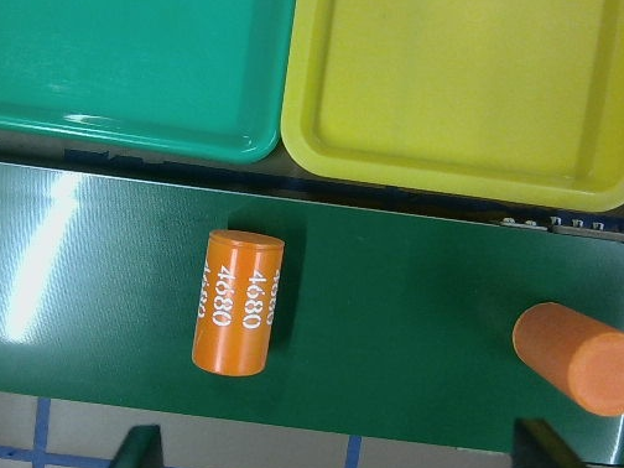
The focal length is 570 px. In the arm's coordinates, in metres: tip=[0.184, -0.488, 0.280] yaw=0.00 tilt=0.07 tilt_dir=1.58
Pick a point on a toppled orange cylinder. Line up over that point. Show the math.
Toppled orange cylinder: at (587, 357)
Spot straight below the gripper: (311, 309)
Error right in the picture ~ 0.146 m
Error up in the picture ~ -0.017 m
Picture right, in the arm's axes = (cos(yaw), sin(yaw)) = (cos(0.00), sin(0.00)) = (1.000, 0.000)
Picture up, in the arm's axes = (-sin(yaw), cos(yaw)) = (0.000, 1.000)
Move = error right * picture right + error up * picture up = 0.146 * (1.000, 0.000) + (-0.017) * (0.000, 1.000) = (0.146, -0.017) m
New position = tip + move = (0.184, -0.488) + (0.146, -0.017) = (0.330, -0.505) m
Distance to move = sqrt(0.146**2 + (-0.017)**2) = 0.147 m
Lined up already (within 0.02 m)? 0.147 >= 0.02, so no
